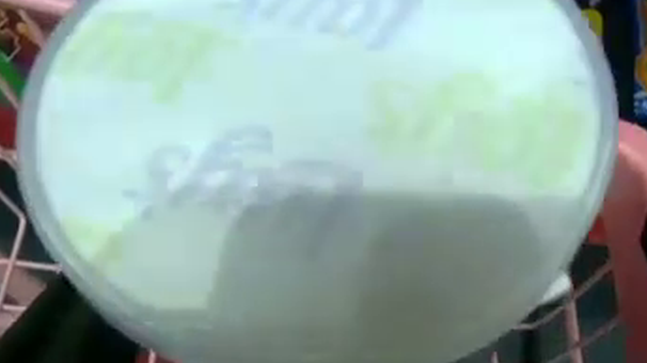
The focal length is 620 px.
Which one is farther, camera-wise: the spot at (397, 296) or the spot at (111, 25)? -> The spot at (111, 25)
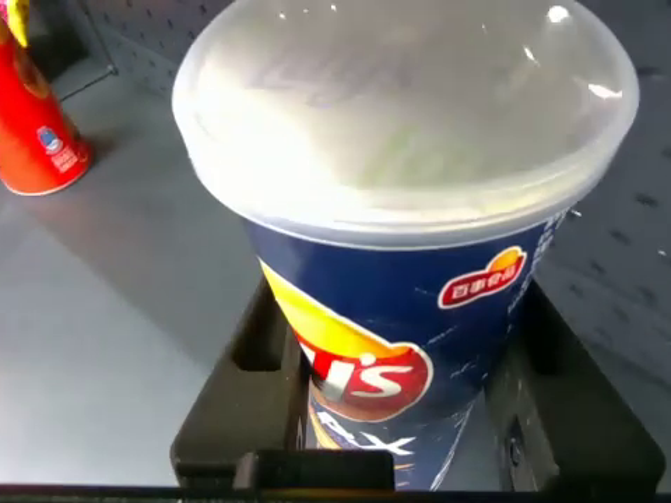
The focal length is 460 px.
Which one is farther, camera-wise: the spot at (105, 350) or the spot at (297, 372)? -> The spot at (105, 350)
